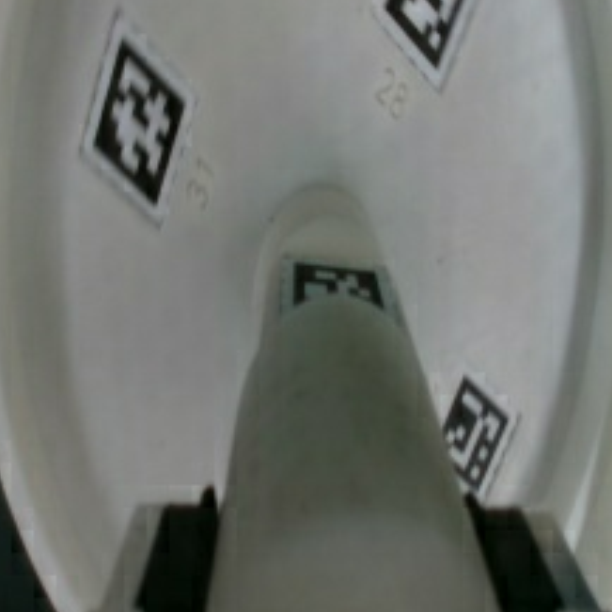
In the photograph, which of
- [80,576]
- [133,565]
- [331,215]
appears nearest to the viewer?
[133,565]

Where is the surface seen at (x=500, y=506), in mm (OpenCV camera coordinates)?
(72, 41, 165)

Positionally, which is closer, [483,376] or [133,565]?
[133,565]

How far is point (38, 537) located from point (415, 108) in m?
0.143

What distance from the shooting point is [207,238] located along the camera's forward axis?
0.461ft

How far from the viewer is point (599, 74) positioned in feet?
0.442

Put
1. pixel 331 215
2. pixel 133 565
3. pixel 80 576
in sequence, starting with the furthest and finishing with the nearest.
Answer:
pixel 80 576, pixel 331 215, pixel 133 565

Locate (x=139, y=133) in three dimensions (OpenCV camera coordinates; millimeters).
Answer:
(-50, -29, 133)

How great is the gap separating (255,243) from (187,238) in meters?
0.021

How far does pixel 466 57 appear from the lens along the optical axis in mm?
135

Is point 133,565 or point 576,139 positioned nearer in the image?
point 133,565

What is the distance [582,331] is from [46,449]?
0.589 feet

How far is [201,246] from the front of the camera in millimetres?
141

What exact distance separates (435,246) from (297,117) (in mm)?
51

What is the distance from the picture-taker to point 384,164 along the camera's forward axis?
14.0 cm

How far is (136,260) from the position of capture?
0.140 meters

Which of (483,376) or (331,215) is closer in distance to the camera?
(331,215)

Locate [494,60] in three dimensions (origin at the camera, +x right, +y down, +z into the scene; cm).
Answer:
(5.8, -4.2, 13.6)

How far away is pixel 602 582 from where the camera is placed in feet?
0.487

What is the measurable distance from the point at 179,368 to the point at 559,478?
134 millimetres

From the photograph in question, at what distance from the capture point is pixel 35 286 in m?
0.138

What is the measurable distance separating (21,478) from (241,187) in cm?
8.7

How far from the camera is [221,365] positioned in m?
0.148
